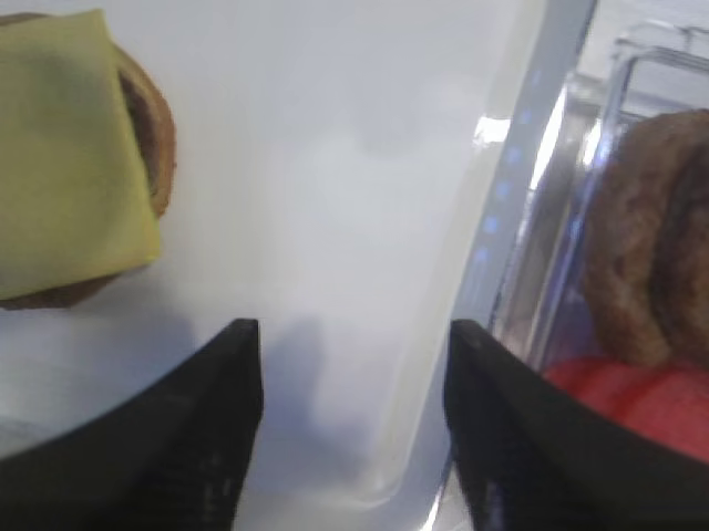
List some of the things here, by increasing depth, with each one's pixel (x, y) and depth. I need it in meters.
1. yellow cheese slice: [74, 194], 0.170 m
2. brown burger patty: [645, 279], 0.172 m
3. brown burger patty: [150, 114], 0.182 m
4. red tomato: [668, 406], 0.198 m
5. white plastic tray: [325, 194], 0.215 m
6. clear plastic container: [542, 315], 0.222 m

